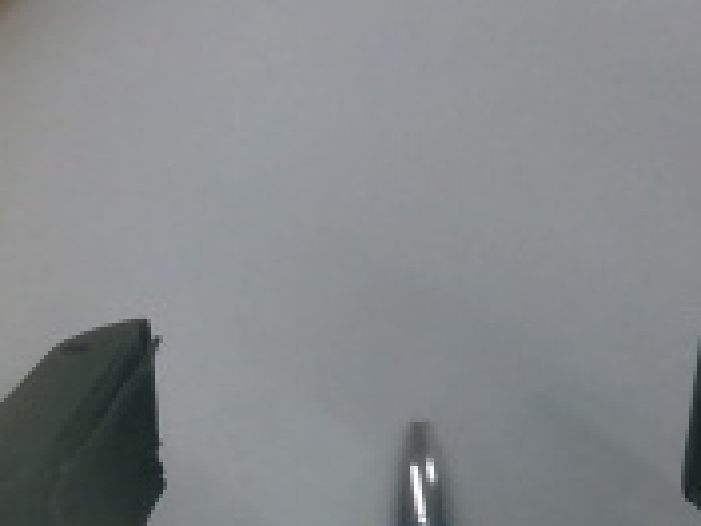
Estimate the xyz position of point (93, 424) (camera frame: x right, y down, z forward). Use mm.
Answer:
(-23, 15, 77)

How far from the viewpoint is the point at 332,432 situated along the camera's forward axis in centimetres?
14.1

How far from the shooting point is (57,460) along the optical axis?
0.228ft

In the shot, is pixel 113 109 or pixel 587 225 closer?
pixel 587 225

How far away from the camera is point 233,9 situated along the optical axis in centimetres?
17.6

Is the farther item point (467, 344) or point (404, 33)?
point (404, 33)

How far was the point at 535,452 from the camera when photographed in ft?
0.443

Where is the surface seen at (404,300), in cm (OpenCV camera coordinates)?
(0.9, 0.7, 14.8)

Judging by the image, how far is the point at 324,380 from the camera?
145 mm

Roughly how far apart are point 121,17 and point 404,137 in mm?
66

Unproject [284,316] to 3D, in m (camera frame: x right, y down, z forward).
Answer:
(-0.011, 0.009, 0.150)

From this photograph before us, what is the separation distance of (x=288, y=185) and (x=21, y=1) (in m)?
0.076

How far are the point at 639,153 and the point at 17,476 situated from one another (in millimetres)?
120

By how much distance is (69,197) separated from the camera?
0.166m

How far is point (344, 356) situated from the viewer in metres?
0.146

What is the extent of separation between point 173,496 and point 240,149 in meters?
0.065

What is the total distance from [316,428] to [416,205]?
43mm

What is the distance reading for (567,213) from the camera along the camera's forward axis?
0.490 feet

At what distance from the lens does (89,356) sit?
0.289 ft

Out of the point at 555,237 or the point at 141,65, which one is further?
the point at 141,65
